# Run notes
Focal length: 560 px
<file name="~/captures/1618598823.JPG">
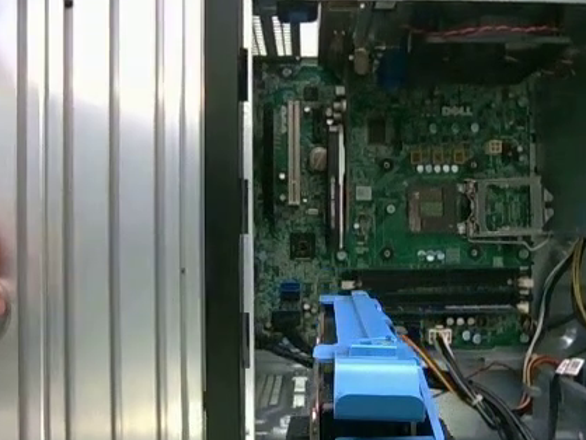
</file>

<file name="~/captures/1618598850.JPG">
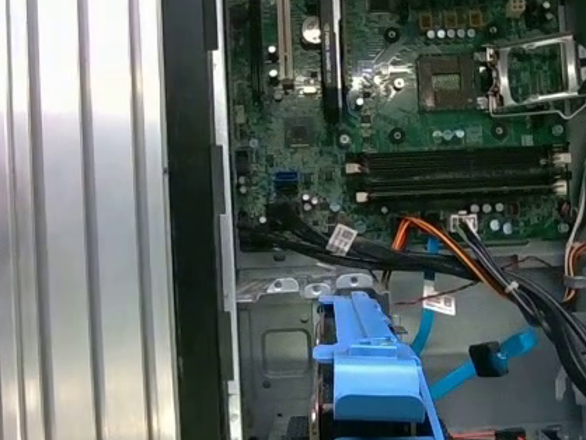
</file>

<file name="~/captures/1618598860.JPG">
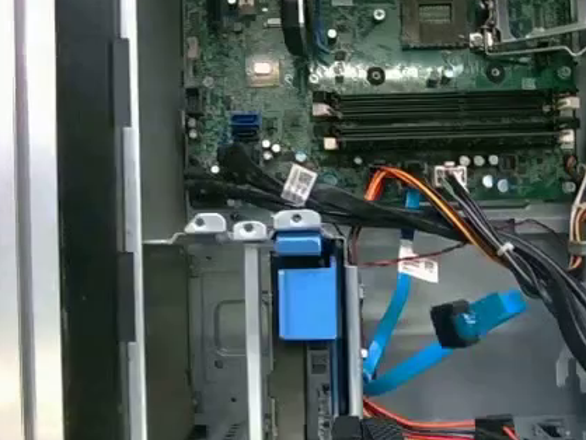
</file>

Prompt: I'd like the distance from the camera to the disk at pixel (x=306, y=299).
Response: 8.1 inches

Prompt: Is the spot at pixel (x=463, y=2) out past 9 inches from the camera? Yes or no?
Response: yes

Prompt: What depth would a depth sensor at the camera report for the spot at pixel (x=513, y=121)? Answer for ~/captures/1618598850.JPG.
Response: 15.7 inches

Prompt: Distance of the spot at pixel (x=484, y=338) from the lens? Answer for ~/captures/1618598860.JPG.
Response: 14.0 inches

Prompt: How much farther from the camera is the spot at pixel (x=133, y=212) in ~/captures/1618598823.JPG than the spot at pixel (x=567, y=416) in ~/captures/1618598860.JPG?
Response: 5.8 inches

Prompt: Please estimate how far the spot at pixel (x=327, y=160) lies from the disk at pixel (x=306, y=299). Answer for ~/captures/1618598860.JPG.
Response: 6.1 inches

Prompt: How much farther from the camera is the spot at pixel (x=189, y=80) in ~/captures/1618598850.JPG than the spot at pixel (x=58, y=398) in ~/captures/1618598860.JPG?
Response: 2.6 inches

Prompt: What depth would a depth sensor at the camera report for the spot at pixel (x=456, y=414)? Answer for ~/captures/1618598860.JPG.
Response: 13.6 inches

